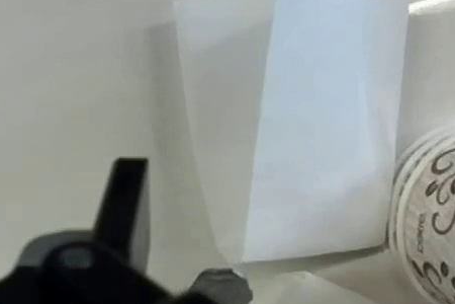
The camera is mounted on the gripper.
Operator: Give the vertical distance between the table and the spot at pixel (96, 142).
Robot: 0.000 m
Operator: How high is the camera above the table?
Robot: 0.321 m
